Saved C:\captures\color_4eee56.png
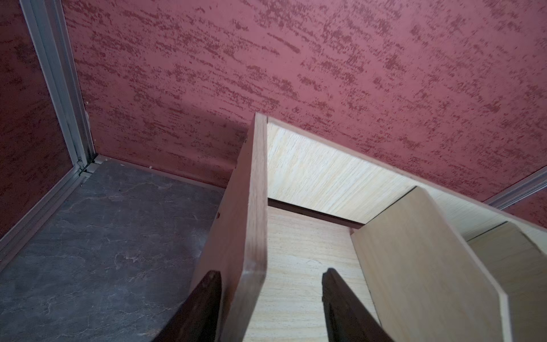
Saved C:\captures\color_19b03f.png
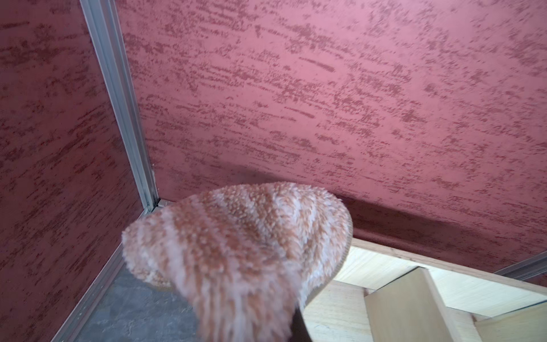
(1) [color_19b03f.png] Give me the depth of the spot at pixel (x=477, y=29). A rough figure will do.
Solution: 28 centimetres
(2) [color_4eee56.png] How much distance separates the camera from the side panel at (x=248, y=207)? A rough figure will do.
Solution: 10 centimetres
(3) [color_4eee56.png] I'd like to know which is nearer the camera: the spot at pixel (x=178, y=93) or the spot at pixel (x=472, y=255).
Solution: The spot at pixel (x=472, y=255)
